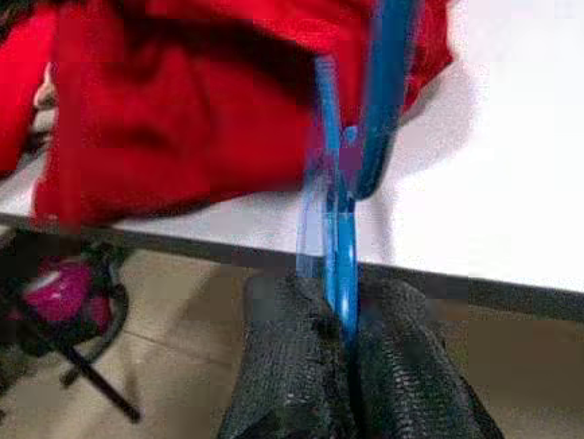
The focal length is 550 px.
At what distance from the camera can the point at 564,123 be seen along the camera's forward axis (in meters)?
0.27

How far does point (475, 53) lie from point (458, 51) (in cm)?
1.3

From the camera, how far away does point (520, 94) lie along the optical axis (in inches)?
11.69

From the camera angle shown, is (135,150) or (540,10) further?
(540,10)

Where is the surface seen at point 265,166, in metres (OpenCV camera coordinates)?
(-0.014, -0.028, 0.292)

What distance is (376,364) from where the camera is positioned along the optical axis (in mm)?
67

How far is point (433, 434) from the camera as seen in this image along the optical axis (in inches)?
2.21

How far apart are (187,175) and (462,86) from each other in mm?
168

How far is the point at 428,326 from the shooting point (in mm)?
74

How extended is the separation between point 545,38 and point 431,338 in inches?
12.60

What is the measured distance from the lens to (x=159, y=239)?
32.8 centimetres

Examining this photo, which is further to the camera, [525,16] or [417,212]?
[525,16]

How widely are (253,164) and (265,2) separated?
0.265 feet

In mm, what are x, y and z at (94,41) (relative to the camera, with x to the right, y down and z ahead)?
(-99, -89, 279)

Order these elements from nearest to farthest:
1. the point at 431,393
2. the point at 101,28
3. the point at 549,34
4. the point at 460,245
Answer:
the point at 431,393 → the point at 460,245 → the point at 101,28 → the point at 549,34

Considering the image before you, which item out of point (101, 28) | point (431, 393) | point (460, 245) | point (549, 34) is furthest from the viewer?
point (549, 34)

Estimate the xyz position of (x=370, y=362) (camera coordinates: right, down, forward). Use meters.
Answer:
(0.010, 0.018, 0.069)

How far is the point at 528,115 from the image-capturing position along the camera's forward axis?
0.28 metres

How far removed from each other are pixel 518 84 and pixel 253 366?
0.29 meters

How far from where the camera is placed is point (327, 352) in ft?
0.22

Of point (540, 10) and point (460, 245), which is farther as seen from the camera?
point (540, 10)

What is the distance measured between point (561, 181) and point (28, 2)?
287 mm

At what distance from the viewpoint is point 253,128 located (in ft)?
0.95
